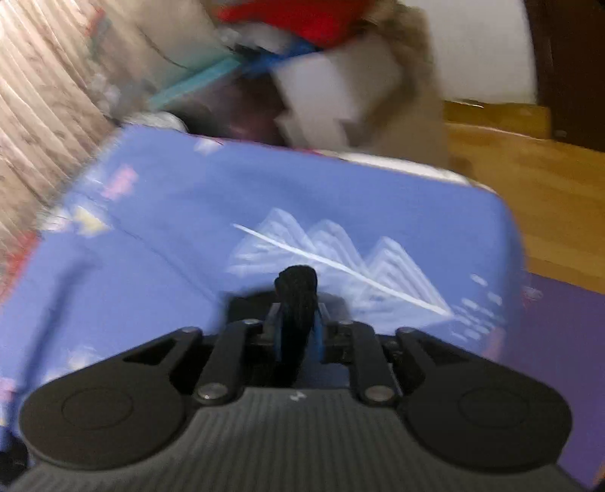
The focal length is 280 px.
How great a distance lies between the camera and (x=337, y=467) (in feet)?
0.114

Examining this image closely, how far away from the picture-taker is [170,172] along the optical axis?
34.1cm

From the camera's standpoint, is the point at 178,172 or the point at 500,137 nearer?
the point at 178,172

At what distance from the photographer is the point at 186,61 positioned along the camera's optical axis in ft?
1.525

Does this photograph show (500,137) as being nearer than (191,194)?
No

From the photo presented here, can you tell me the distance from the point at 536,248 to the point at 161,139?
100.6 centimetres

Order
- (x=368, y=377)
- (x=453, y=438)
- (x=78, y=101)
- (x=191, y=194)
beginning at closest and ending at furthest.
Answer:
(x=453, y=438)
(x=368, y=377)
(x=191, y=194)
(x=78, y=101)

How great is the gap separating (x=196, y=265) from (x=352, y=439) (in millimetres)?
175

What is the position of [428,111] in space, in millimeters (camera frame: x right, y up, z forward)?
(239, 237, 429)

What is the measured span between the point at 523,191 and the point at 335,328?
40.91 inches

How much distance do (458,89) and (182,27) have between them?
105.9 centimetres

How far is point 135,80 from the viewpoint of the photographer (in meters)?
0.699

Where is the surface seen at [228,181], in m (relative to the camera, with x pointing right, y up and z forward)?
(-0.060, 0.055, 0.243)

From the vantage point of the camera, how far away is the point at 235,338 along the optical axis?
81mm

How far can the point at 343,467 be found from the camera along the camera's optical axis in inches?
1.36

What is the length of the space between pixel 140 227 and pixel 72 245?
10.42 inches

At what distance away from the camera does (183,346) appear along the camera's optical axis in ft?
0.243

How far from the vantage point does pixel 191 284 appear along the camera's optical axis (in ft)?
0.603

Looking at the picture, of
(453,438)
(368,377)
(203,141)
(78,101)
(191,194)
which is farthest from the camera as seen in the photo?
(78,101)

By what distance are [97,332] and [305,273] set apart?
21.7cm

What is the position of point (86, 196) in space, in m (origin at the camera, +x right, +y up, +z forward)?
(-0.409, 0.089, 0.433)

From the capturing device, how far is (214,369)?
0.064 metres
